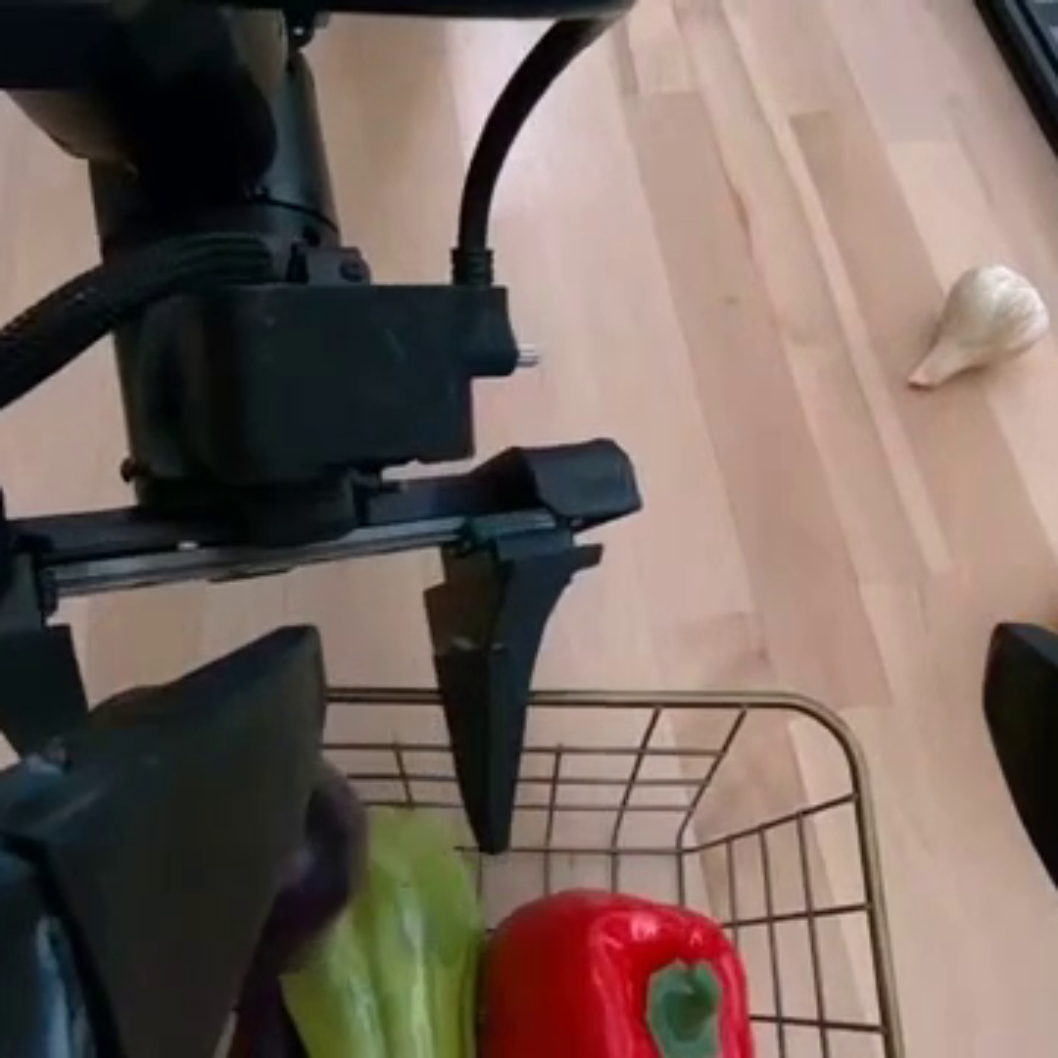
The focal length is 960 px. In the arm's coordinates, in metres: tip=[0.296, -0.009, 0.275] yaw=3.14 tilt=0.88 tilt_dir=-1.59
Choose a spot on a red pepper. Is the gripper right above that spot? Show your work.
Red pepper: at (612, 983)
Where the gripper would land: (581, 930)
Offset right in the picture ≈ 0.009 m
Offset up in the picture ≈ -0.014 m
Picture right, in the arm's axes = (cos(yaw), sin(yaw)) = (cos(3.14), sin(3.14)) = (-1.000, 0.002)
Picture up, in the arm's axes = (-sin(yaw), cos(yaw)) = (-0.002, -1.000)
Move = offset right × picture right + offset up × picture up = 0.009 × (-1.000, 0.002) + (-0.014) × (-0.002, -1.000) = (-0.009, 0.014) m
Goal = tip + move = (0.296, -0.009) + (-0.009, 0.014) = (0.287, 0.005) m
Distance to move = √((-0.009)² + 0.014²) = 0.017 m
Lined up (within 0.02 m)? 0.017 < 0.02, so yes
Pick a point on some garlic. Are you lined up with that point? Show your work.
Garlic: at (991, 324)
Where the gripper would land: (581, 930)
Offset right in the picture ≈ 0.196 m
Offset up in the picture ≈ 0.267 m
Picture right, in the arm's axes = (cos(yaw), sin(yaw)) = (cos(3.14), sin(3.14)) = (-1.000, 0.002)
Picture up, in the arm's axes = (-sin(yaw), cos(yaw)) = (-0.002, -1.000)
Move = offset right × picture right + offset up × picture up = 0.196 × (-1.000, 0.002) + 0.267 × (-0.002, -1.000) = (-0.197, -0.267) m
Goal = tip + move = (0.296, -0.009) + (-0.197, -0.267) = (0.099, -0.276) m
Distance to move = √((-0.197)² + (-0.267)²) = 0.332 m
Lined up (within 0.02 m)? 0.332 ≥ 0.02, so no
